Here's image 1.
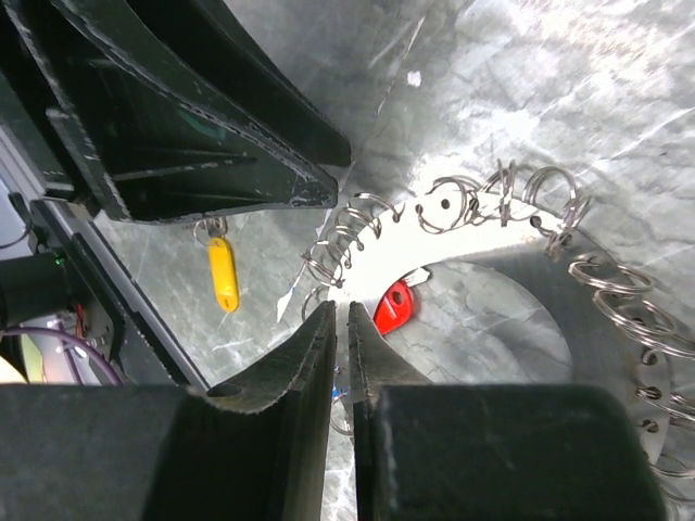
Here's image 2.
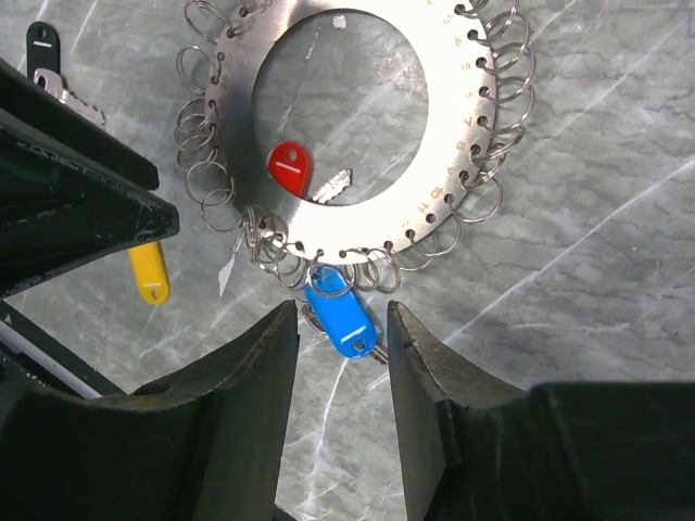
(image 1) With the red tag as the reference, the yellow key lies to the left in the picture.
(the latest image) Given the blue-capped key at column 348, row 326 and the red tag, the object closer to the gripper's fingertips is the blue-capped key.
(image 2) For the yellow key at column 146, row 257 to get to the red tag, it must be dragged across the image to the right.
